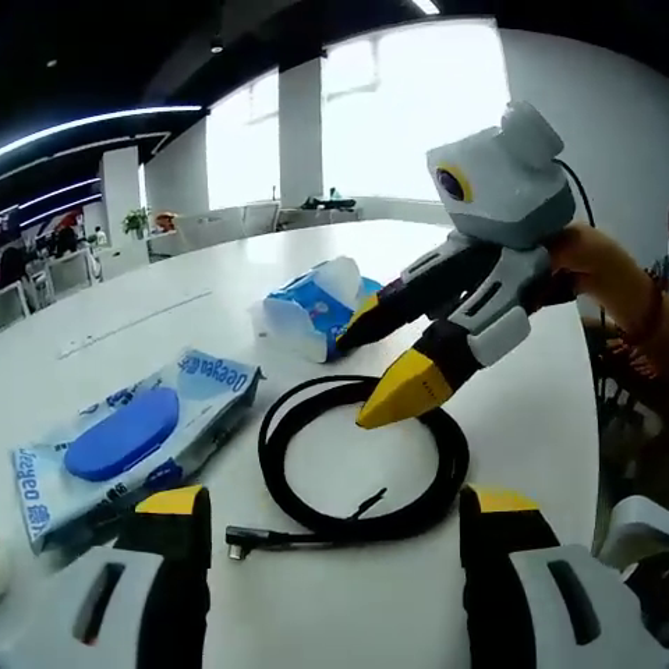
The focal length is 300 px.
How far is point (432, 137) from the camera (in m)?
1.727
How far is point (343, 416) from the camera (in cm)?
21.0
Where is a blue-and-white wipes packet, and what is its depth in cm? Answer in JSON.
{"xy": [305, 314], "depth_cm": 25.9}
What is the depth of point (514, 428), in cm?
18.9
